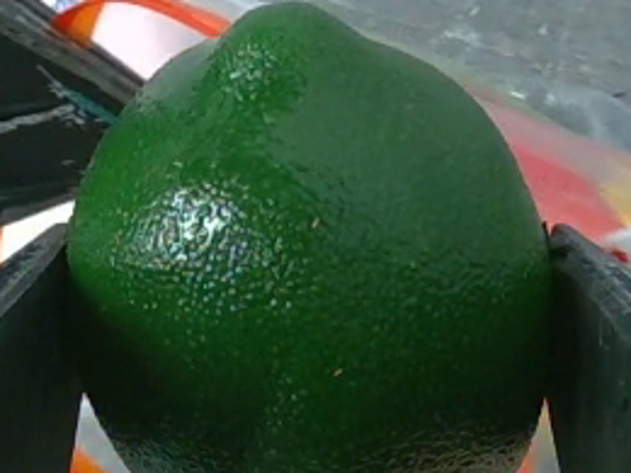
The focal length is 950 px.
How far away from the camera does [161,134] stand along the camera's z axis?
0.385 feet

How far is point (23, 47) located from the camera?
0.19 metres

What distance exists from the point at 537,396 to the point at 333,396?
32 mm

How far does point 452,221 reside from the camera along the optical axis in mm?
114

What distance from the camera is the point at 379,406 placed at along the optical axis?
0.11 m

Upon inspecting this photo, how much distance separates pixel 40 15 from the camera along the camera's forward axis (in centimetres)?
19.7

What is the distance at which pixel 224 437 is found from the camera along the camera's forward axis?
4.59 inches

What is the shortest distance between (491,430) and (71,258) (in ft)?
0.19

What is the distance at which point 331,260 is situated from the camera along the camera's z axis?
11.0 cm

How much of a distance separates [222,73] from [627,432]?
0.202 feet

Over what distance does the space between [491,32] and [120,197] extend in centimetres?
36.4

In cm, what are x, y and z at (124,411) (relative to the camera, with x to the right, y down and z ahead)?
(-2.4, 2.2, 12.4)

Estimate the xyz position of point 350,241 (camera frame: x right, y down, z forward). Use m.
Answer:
(0.004, 0.000, 0.110)

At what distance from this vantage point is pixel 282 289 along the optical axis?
0.11 m

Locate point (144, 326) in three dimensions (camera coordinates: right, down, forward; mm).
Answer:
(-20, 10, 115)

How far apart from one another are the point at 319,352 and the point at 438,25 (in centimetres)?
38.3

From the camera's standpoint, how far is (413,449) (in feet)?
0.38
